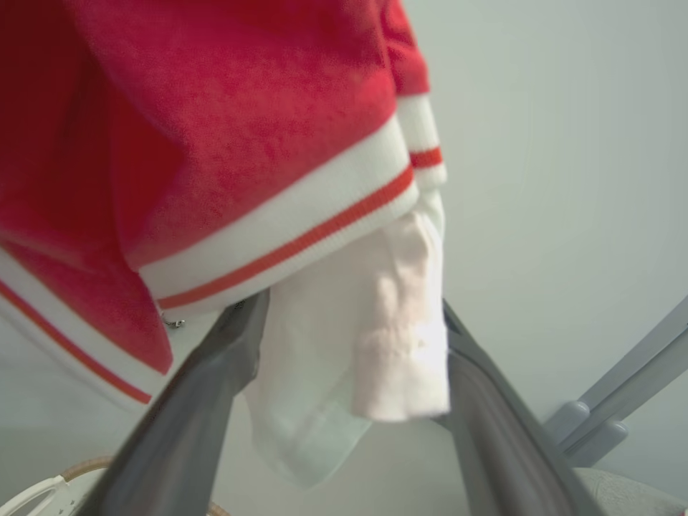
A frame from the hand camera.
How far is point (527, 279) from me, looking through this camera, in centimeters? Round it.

about 52 cm

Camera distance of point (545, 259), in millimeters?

about 500 mm

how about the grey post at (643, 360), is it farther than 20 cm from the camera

yes

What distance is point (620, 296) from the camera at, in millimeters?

about 481 mm

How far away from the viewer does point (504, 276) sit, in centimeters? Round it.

about 53 cm

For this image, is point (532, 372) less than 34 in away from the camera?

yes

